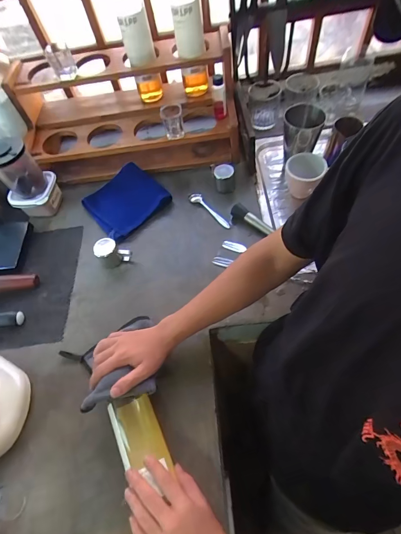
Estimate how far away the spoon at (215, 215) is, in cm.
72.2
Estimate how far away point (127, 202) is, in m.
0.726
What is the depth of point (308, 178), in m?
0.666
